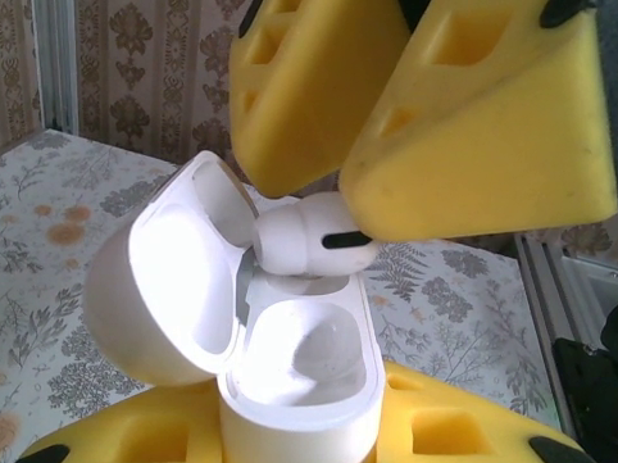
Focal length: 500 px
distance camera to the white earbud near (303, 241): 8.5 centimetres.
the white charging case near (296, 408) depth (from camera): 6.0 centimetres.
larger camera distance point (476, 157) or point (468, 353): Point (468, 353).
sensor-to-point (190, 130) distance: 76.0 centimetres.
